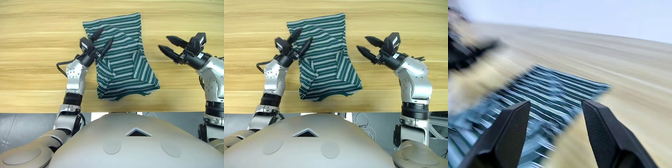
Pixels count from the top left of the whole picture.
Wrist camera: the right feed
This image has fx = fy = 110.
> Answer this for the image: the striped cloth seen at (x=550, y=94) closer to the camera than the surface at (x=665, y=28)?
Yes
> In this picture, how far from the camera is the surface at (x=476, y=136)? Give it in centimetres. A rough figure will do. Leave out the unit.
21
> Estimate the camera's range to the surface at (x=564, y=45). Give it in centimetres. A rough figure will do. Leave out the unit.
56
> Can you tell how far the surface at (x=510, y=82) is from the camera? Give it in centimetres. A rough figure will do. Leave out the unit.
34
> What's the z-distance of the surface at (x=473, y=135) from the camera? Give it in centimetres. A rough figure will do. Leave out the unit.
21
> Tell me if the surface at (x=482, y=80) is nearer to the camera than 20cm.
No
